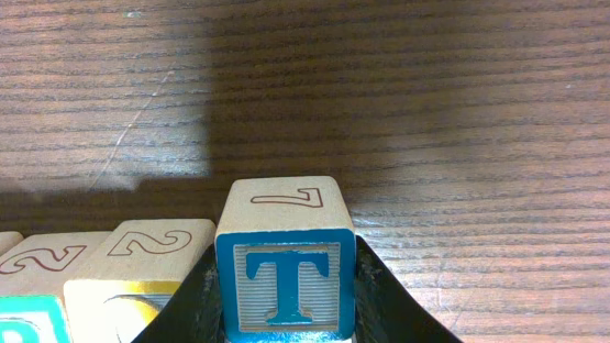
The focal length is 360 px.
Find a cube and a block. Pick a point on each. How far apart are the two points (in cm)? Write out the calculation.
Cube: at (3, 308), depth ≈ 8.3 cm
Block: at (285, 234), depth ≈ 7.6 cm
Gap in the image plane ≈ 6.8 cm
Depth gap = 8.3 - 7.6 = 0.7 cm
Total distance = √(gap in the image plane² + depth gap²) = √(6.8² + 0.7²) = 6.8 cm
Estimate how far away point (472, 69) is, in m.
0.095
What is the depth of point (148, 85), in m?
0.099
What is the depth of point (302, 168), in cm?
10.3
